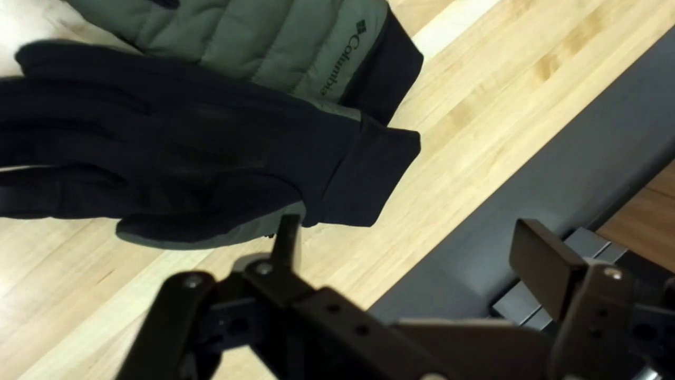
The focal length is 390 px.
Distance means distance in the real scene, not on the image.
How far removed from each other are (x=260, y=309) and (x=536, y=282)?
10.0 cm

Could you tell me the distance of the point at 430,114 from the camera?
0.34 metres

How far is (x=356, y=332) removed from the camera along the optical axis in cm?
8.2

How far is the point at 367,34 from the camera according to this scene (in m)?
0.25

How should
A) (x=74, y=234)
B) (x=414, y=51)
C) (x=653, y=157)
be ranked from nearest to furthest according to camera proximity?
(x=74, y=234), (x=414, y=51), (x=653, y=157)

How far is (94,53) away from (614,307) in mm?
216

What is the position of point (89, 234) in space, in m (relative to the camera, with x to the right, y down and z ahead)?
(-0.163, 0.029, 0.255)

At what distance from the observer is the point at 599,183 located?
2.46 metres

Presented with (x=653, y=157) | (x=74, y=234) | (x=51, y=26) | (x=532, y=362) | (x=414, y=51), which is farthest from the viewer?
(x=653, y=157)

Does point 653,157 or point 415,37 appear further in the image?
point 653,157

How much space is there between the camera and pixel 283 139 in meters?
0.23

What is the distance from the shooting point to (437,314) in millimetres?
2254

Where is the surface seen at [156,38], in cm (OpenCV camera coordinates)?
(-8.6, -7.2, 18.4)

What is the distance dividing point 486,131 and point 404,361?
0.35 m

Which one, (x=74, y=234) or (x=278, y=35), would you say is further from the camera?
(x=74, y=234)

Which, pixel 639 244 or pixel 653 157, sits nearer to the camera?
pixel 639 244

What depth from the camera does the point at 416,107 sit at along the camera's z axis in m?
0.33

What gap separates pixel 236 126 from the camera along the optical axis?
0.720 feet

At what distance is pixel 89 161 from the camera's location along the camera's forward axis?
212 millimetres

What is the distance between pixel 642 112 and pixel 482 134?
2634mm

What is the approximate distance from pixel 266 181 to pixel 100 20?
0.392 ft

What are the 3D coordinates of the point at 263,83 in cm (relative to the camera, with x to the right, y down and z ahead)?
(-4.3, -6.1, 22.3)

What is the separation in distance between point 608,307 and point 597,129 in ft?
8.47
